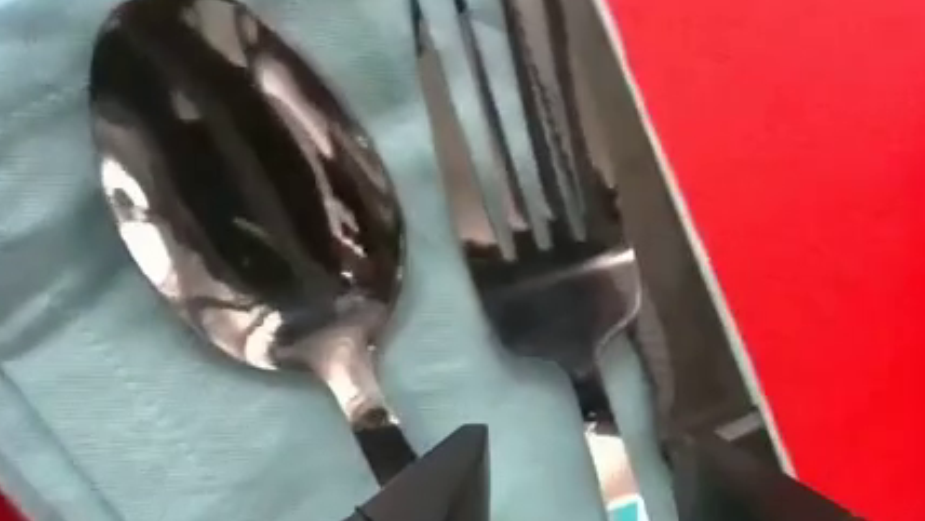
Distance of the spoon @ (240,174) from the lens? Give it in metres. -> Maybe 0.108 metres.
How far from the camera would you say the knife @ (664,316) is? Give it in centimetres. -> I'd estimate 13.9 centimetres.
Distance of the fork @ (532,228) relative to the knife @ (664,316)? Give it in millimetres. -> It comes to 33 millimetres.
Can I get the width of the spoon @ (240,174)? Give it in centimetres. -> That'd be about 4.1 centimetres.
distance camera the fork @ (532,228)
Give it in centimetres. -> Estimated at 12.7 centimetres.
